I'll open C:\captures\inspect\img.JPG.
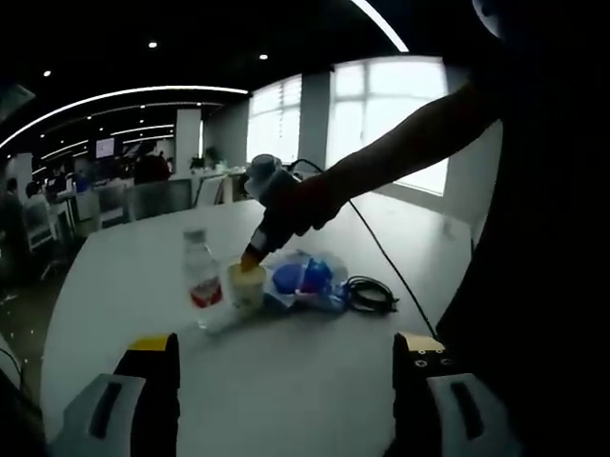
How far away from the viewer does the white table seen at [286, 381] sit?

approximately 22.4 cm

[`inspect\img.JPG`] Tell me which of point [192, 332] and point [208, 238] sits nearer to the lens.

point [192, 332]

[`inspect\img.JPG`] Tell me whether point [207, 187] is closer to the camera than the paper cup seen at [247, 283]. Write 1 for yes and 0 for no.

0

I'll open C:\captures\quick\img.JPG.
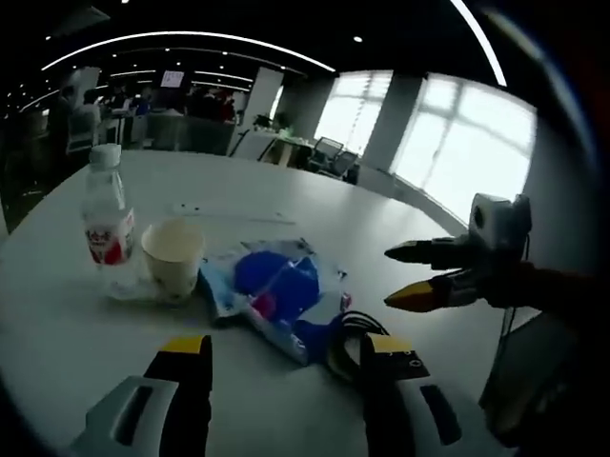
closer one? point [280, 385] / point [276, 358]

point [280, 385]

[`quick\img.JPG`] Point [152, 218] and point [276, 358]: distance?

approximately 32.8 cm

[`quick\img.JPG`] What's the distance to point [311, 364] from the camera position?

approximately 19.3 cm

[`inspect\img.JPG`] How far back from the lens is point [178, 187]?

approximately 101.8 cm

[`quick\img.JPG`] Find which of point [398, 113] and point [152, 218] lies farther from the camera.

point [398, 113]

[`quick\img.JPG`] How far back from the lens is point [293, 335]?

approximately 21.3 cm

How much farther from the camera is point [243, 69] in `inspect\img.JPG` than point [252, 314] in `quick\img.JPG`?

244.3 cm

